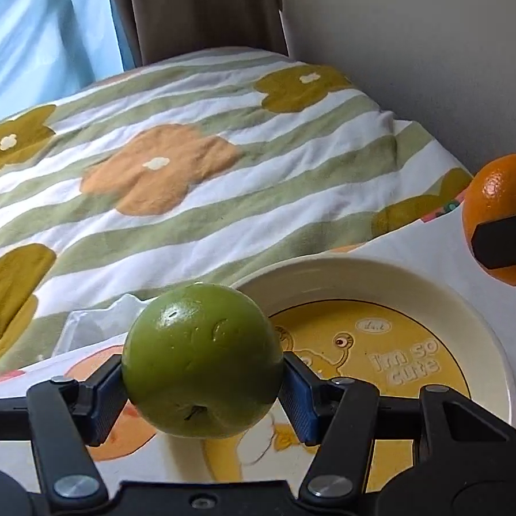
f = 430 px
Which half of the photo would you search to find the small orange fruit at [513, 184], left or right?
right
Would pulling the green apple toward the small orange fruit at [513, 184] mean dragging it to the right in the image?
yes
